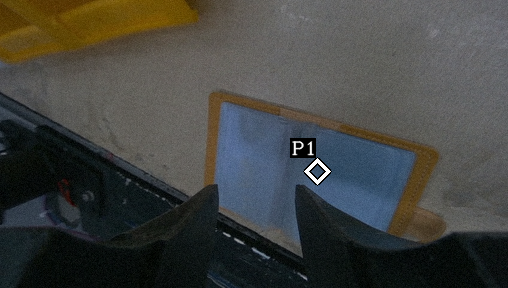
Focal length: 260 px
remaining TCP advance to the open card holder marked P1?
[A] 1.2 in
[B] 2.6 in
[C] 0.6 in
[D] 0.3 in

[A]

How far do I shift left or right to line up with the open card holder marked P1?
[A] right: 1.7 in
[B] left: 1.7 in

[A]

